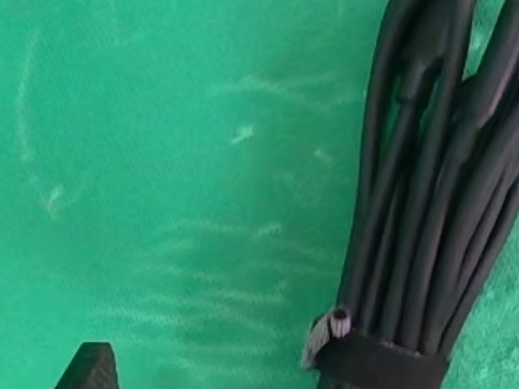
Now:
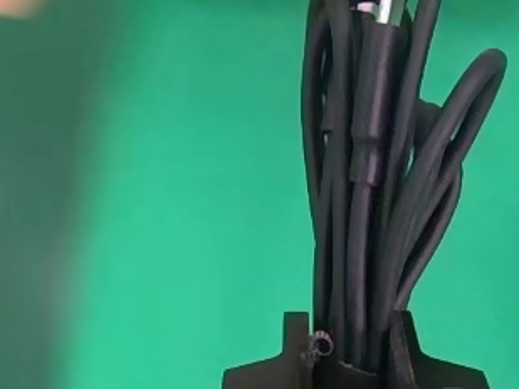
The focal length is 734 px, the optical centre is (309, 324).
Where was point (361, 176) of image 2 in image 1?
moved
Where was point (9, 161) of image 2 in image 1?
out of view
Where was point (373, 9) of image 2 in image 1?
moved
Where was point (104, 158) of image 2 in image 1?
out of view
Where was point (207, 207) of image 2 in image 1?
out of view
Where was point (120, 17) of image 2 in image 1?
out of view
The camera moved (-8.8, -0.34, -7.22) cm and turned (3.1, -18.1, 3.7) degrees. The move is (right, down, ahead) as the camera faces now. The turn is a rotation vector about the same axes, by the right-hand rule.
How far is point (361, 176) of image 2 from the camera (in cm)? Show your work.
Match in image 1: it moved, so can't triangulate
Depth by eye ≈ 14.9 cm
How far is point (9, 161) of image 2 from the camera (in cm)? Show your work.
Match in image 1: out of view, so can't triangulate
Depth by eye ≈ 32.6 cm
